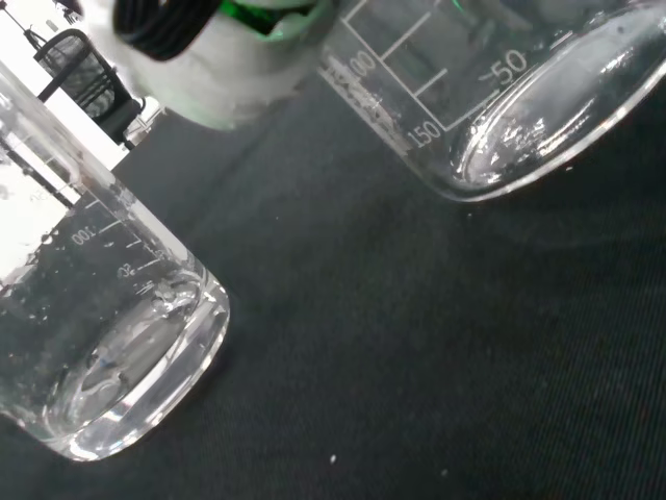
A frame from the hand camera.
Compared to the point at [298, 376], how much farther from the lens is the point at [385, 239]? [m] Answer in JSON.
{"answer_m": 0.024}
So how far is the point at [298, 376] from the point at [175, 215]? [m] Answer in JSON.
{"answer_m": 0.184}
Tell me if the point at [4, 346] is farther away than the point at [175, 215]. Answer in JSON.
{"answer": false}
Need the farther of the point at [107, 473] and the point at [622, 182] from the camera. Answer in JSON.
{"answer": "point at [107, 473]"}
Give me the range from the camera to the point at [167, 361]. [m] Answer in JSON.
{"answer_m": 0.164}
